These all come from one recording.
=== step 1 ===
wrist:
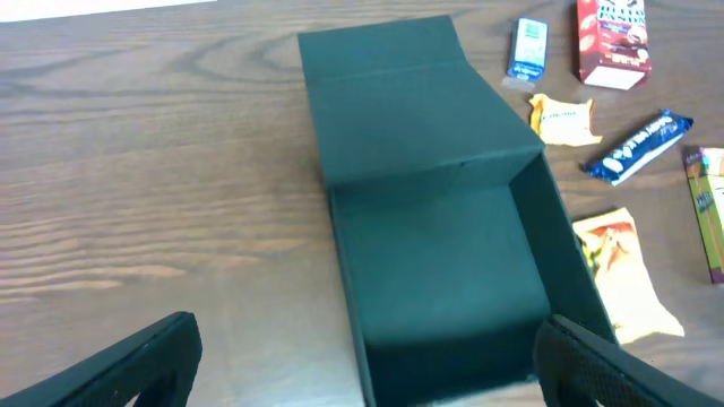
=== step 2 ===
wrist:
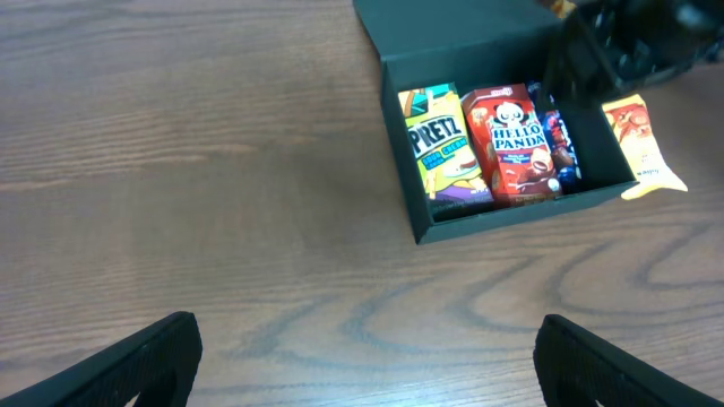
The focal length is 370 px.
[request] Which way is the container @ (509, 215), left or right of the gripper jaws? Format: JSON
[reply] {"answer": "right"}
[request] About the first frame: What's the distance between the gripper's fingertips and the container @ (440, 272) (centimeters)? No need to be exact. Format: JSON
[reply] {"answer_cm": 28}
